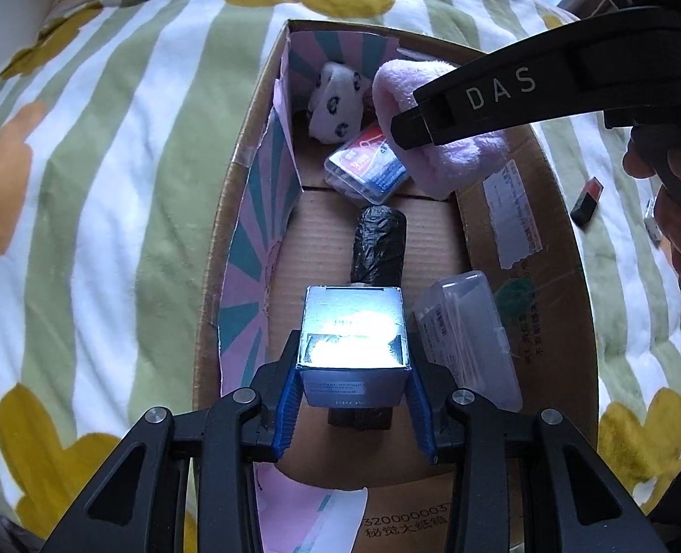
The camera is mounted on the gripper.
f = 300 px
How far from the camera would you say the shiny blue carton @ (355,341) is, in inches? 4.0 inches
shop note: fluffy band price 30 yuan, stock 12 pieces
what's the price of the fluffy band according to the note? 30 yuan
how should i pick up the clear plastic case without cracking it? grip its sides gently
how far the shiny blue carton @ (355,341) from the open cardboard box @ (541,238)
In inches, please. 5.3 inches
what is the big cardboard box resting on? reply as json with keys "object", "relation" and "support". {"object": "cardboard box", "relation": "on", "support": "striped floral bedding"}
What's the camera depth reading for the white spotted plush @ (334,99), in inches? 8.0 inches
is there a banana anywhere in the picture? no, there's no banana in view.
